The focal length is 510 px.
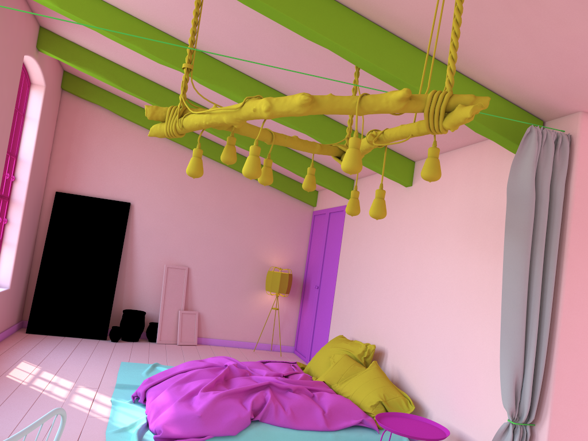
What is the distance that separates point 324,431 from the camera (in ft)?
14.7

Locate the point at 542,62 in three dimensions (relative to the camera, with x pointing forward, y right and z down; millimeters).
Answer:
(3178, 1554, -1021)

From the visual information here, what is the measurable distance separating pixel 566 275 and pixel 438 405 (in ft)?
5.96

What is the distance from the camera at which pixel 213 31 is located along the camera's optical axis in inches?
182

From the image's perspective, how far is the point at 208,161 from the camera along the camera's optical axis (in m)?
8.83

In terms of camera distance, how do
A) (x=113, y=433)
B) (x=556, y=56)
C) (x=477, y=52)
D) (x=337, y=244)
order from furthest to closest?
(x=337, y=244) > (x=113, y=433) > (x=477, y=52) > (x=556, y=56)

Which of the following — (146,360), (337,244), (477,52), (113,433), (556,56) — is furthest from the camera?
(337,244)

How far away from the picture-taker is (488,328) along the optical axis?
4107mm

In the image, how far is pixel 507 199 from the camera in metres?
3.53

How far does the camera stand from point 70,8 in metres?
4.85

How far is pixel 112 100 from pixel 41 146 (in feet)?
4.71

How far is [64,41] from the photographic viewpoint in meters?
6.53

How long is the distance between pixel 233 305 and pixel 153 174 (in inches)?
104

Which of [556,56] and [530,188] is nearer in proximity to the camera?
[556,56]

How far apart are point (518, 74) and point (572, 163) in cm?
72

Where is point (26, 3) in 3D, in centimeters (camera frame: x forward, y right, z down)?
(581, -305, -255)

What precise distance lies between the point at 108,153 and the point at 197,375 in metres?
4.78

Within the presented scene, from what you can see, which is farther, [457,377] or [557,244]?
[457,377]

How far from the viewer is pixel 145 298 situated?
334 inches

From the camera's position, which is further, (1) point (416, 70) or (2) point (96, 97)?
(2) point (96, 97)

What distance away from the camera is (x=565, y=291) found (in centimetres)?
343

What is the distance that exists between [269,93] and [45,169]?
4.52m

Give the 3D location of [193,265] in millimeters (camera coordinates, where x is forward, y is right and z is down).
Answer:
(8712, -1724, 661)
